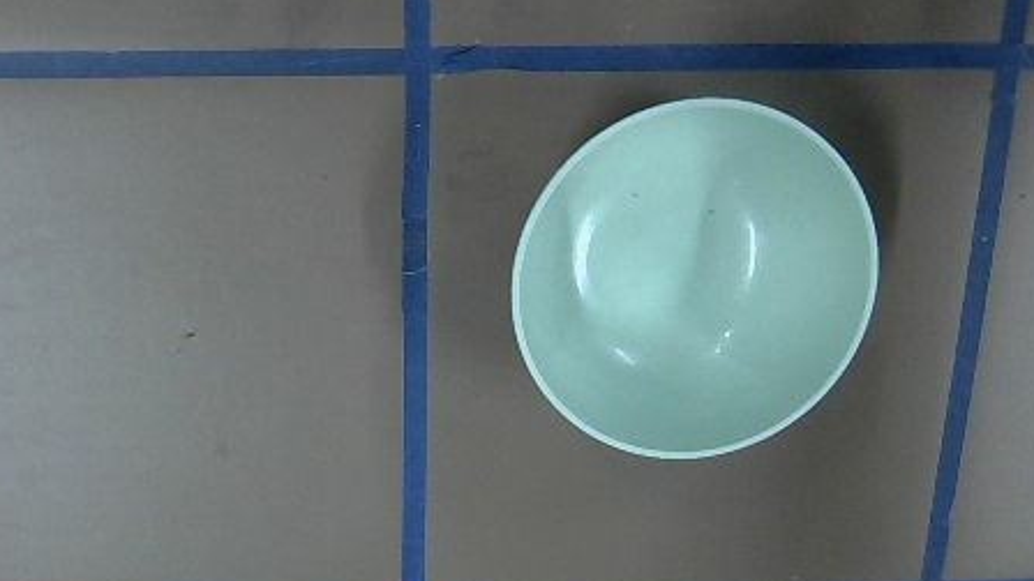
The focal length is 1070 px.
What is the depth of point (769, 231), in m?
0.428
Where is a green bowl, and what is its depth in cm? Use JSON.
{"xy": [698, 257], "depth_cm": 44.2}
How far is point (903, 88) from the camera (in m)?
0.430
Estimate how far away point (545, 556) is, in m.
0.480
